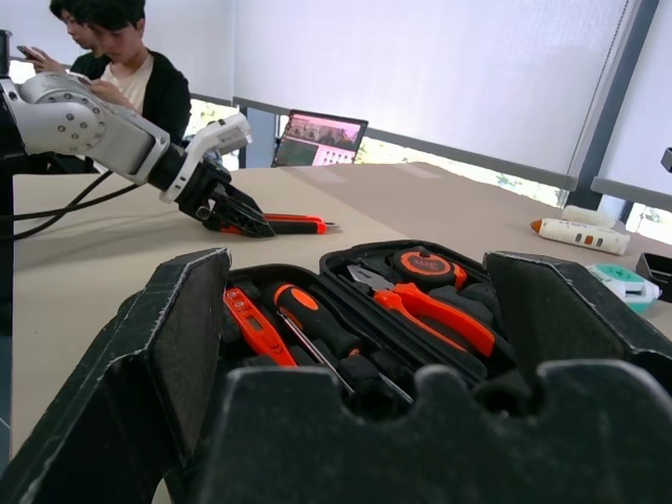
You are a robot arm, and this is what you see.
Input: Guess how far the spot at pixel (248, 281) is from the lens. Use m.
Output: 0.311 m.
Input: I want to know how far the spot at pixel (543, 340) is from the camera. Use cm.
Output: 7.6 cm.
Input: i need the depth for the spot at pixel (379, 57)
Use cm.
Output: 110.3 cm.
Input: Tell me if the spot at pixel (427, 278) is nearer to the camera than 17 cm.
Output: No.
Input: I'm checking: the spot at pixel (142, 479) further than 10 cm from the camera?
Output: No.
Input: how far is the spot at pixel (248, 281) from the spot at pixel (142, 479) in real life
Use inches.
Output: 10.0 in.
